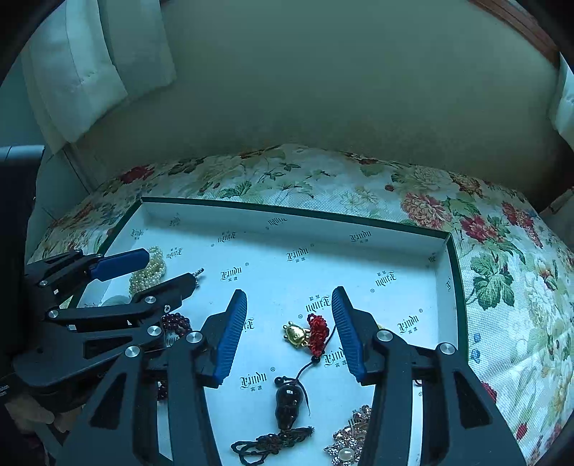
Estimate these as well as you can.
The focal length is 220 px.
Guess how far the surface at (414, 196) is from the lens.
[1] 138 mm [2] 257 mm
[2]
Tell me the distance between the camera and the tray at (453, 286).
[1] 33 mm [2] 128 mm [3] 65 mm [4] 16 mm
[2]
what depth is the dark gourd pendant at (287, 405) at
[1] 495 mm [2] 106 mm [3] 229 mm [4] 49 mm
[2]
What's the range from the camera to the surface at (197, 293)?
[1] 176 mm [2] 109 mm [3] 42 mm [4] 68 mm
[1]
what is distance of the gold charm at (295, 333) to the camera
[1] 1273 mm [2] 299 mm [3] 145 mm [4] 617 mm
[3]
